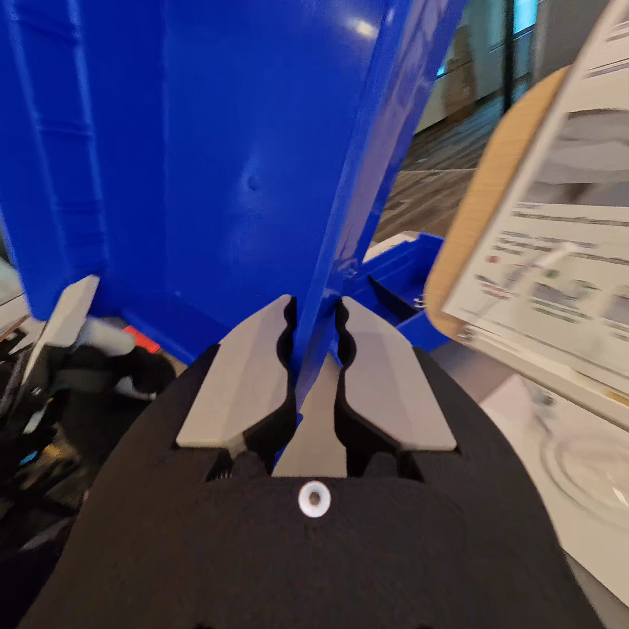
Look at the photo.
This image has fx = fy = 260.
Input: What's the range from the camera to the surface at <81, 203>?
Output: It's about 18.8 centimeters away.
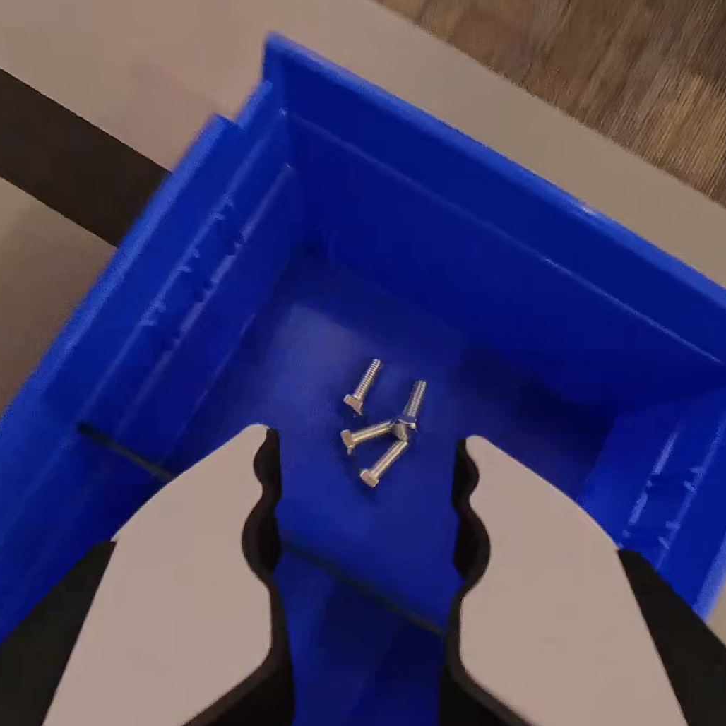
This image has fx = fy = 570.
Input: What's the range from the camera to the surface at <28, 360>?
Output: It's about 27.5 centimeters away.
